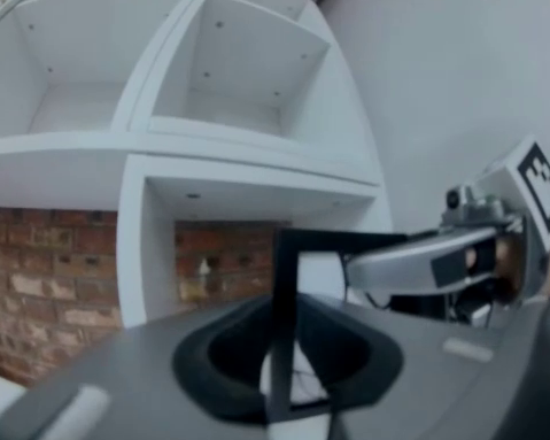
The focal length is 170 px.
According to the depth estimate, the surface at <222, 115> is 381 mm from the camera.
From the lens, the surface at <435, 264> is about 76 mm away.
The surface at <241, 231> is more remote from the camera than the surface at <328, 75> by 166 mm.
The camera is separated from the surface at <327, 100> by 282 mm.
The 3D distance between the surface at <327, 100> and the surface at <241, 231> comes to 355 mm.
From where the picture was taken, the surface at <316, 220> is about 330 mm away.
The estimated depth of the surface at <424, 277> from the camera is 80 mm.
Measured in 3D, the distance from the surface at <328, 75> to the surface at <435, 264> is 371 mm.
